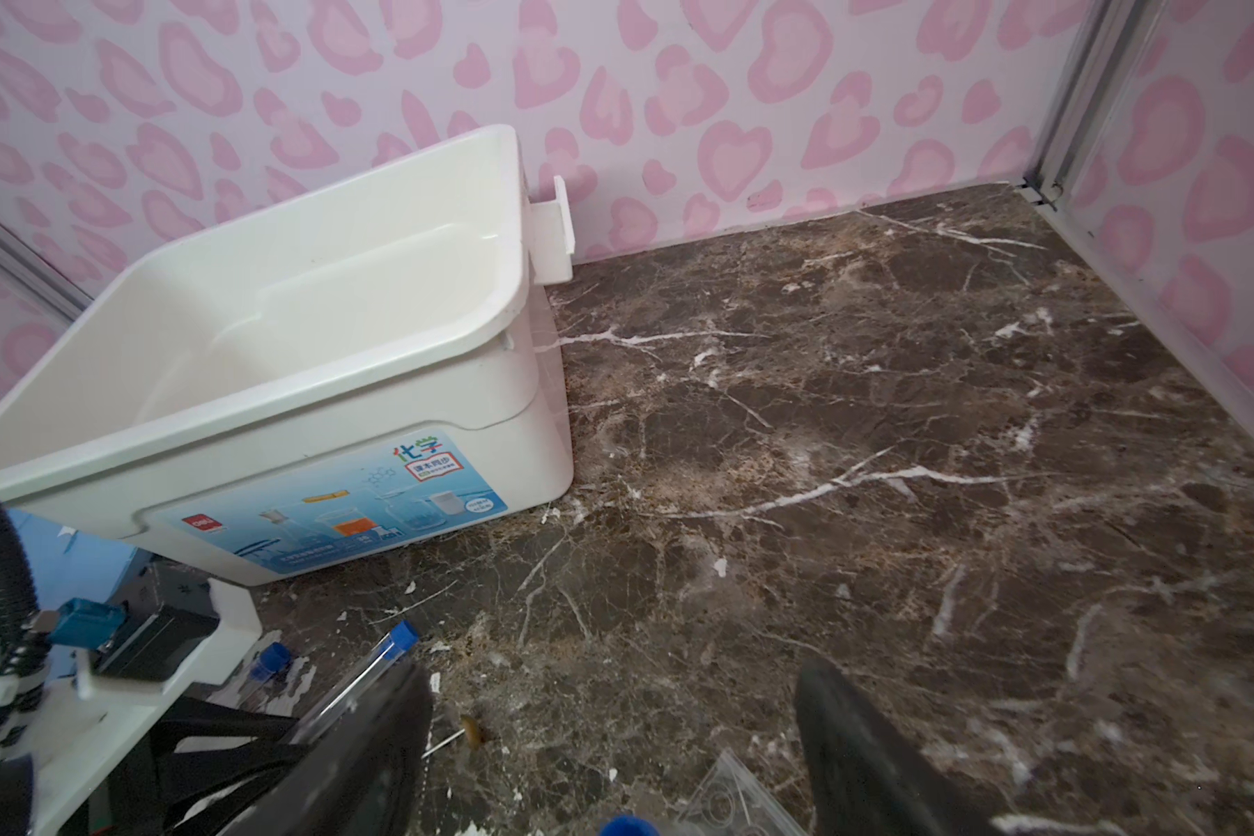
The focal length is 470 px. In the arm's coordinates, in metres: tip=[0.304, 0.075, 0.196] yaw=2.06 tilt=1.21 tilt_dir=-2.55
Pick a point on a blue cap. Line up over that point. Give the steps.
Blue cap: pixel (405, 637)
Spot straight below the gripper: (702, 787)
Gap right in the picture ≈ -0.179 m
Gap up in the picture ≈ 0.079 m
Picture right, in the arm's axes = (cos(yaw), sin(yaw)) = (cos(2.06), sin(2.06)) = (-0.470, 0.883)
Picture up, in the arm's axes = (-sin(yaw), cos(yaw)) = (-0.883, -0.470)
Move = gap right * picture right + gap up * picture up = -0.179 * (-0.470, 0.883) + 0.079 * (-0.883, -0.470) = (0.014, -0.195) m
Target = tip + move = (0.304, 0.075) + (0.014, -0.195) = (0.318, -0.120) m
Distance to move = sqrt(0.014^2 + (-0.195)^2) = 0.196 m
Lined up to begin with (within 0.02 m)? 0.196 >= 0.02, so no
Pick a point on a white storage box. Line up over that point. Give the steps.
White storage box: pixel (299, 402)
Spot straight below the gripper: (702, 787)
Gap right in the picture ≈ -0.141 m
Gap up in the picture ≈ 0.119 m
Picture right, in the arm's axes = (cos(yaw), sin(yaw)) = (cos(2.06), sin(2.06)) = (-0.470, 0.883)
Picture up, in the arm's axes = (-sin(yaw), cos(yaw)) = (-0.883, -0.470)
Move = gap right * picture right + gap up * picture up = -0.141 * (-0.470, 0.883) + 0.119 * (-0.883, -0.470) = (-0.039, -0.180) m
Target = tip + move = (0.304, 0.075) + (-0.039, -0.180) = (0.265, -0.105) m
Distance to move = sqrt((-0.039)^2 + (-0.180)^2) = 0.184 m
Lined up to begin with (within 0.02 m)? 0.184 >= 0.02, so no
